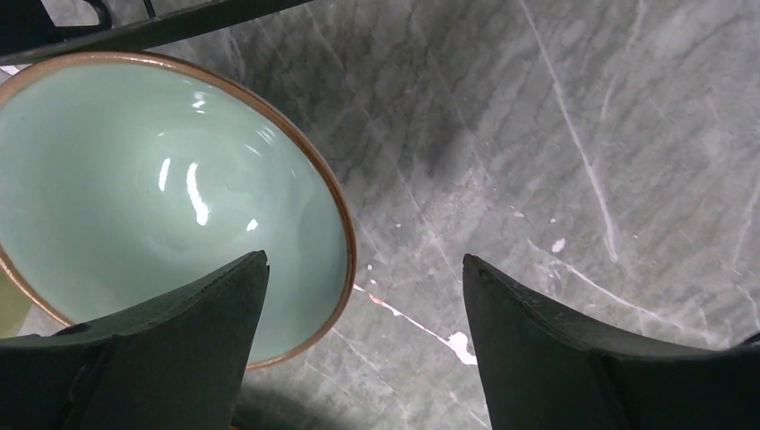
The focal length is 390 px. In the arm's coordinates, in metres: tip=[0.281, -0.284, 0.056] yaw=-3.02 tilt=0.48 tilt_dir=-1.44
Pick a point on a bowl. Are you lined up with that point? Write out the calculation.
Bowl: pixel (165, 178)
Spot straight below the gripper: (367, 217)
Offset right in the picture: about -0.078 m
Offset up in the picture: about 0.030 m
Picture right, in the arm's axes = (cos(yaw), sin(yaw)) = (cos(-3.02), sin(-3.02)) = (-0.993, -0.121)
Picture up, in the arm's axes = (-sin(yaw), cos(yaw)) = (0.121, -0.993)
Move = offset right * picture right + offset up * picture up = -0.078 * (-0.993, -0.121) + 0.030 * (0.121, -0.993) = (0.081, -0.020) m
New position = tip + move = (0.281, -0.284) + (0.081, -0.020) = (0.362, -0.304) m
Length of the move = sqrt(0.081^2 + (-0.020)^2) = 0.083 m
Lined up (within 0.02 m)? 0.083 >= 0.02, so no
